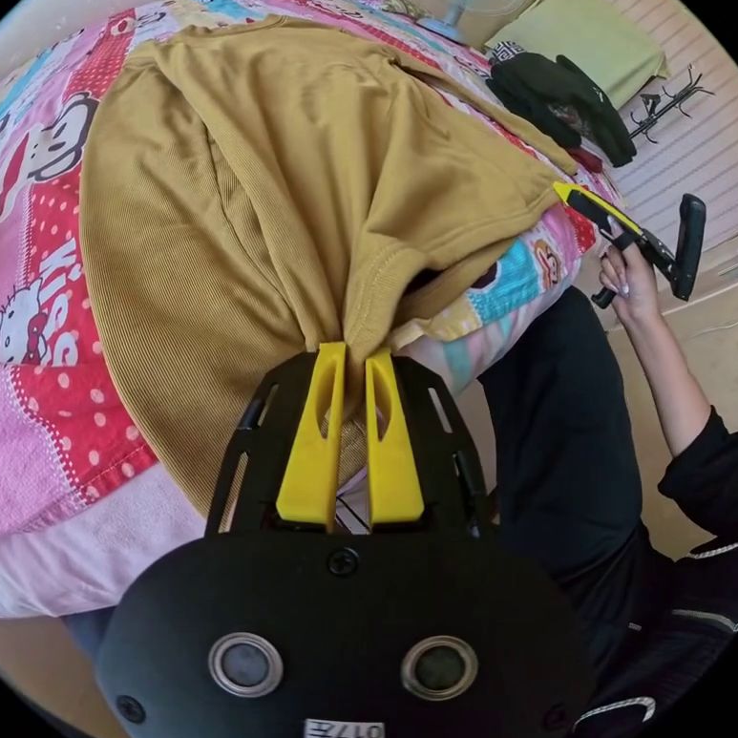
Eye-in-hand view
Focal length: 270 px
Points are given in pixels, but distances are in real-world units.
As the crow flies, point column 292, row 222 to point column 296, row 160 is 8.2cm.
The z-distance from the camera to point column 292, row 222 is 14.4cm.
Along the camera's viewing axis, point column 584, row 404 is 31.8cm out.
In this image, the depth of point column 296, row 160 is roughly 17.0cm.
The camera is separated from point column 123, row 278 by 11.8cm.
